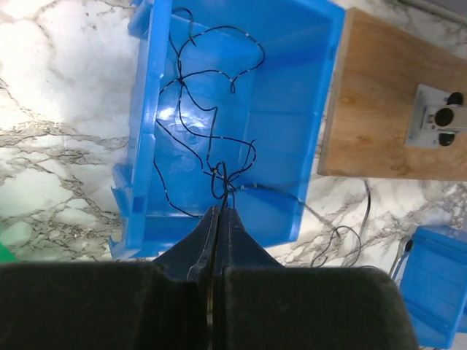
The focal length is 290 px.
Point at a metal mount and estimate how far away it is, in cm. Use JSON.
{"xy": [438, 119], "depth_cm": 42.9}
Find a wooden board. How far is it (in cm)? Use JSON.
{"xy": [383, 62], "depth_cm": 40.6}
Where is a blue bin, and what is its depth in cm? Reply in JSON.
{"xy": [274, 107], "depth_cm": 29.0}
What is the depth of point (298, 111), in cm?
26.0
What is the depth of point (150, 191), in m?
0.30
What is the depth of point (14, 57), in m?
0.23
